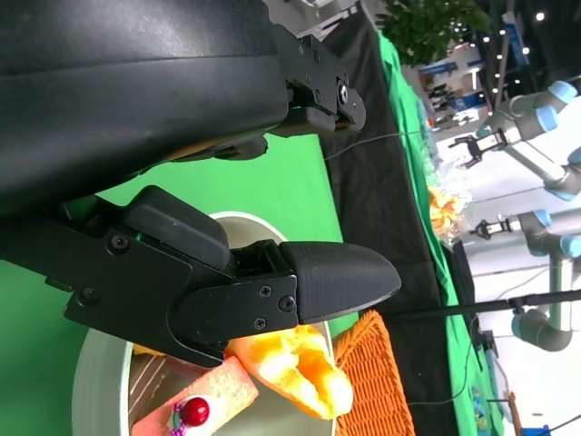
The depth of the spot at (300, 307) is 84 mm.
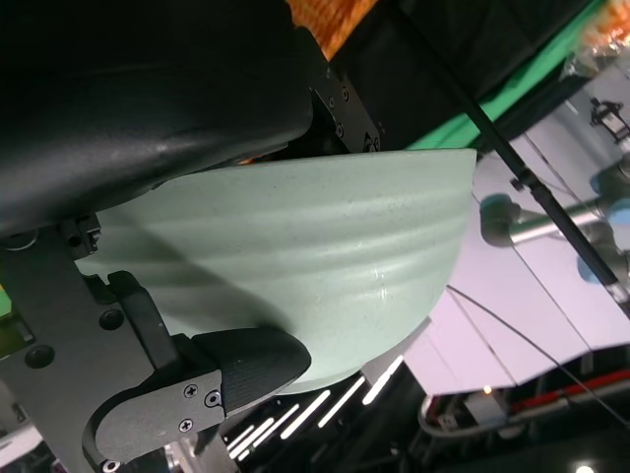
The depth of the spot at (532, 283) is 1794 mm.
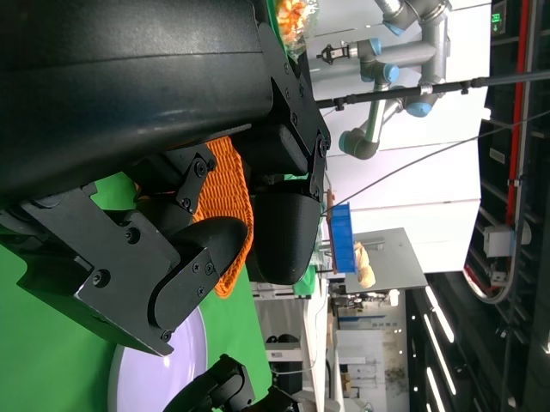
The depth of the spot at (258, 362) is 808 mm.
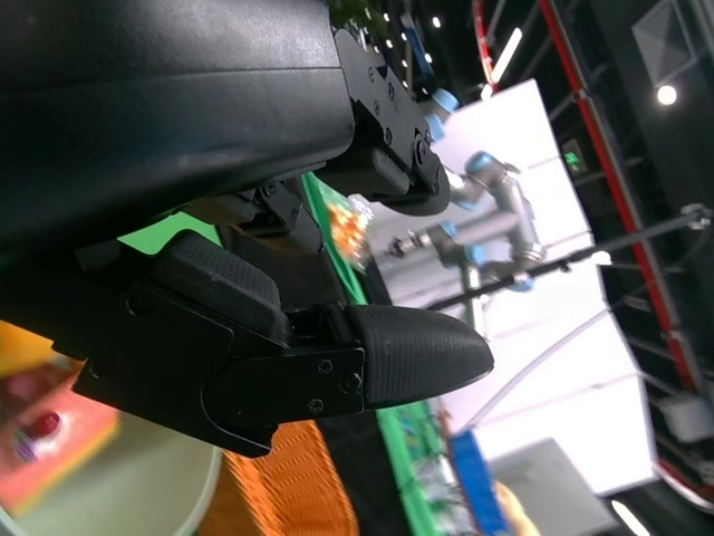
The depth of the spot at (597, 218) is 4401 mm.
